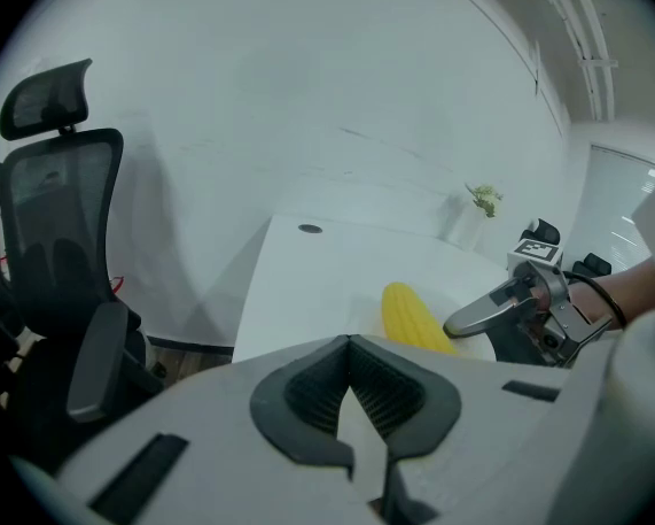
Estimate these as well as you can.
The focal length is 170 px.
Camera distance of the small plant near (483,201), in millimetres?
Roughly 552 millimetres from the viewpoint.
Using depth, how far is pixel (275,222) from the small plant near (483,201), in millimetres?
Roughly 838 millimetres in a straight line.
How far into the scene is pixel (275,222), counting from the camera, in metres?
I'd estimate 0.489 metres.
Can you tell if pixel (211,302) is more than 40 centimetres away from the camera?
yes
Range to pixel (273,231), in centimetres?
About 42.4 centimetres from the camera.
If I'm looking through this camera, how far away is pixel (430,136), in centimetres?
The depth is 51.4 centimetres.
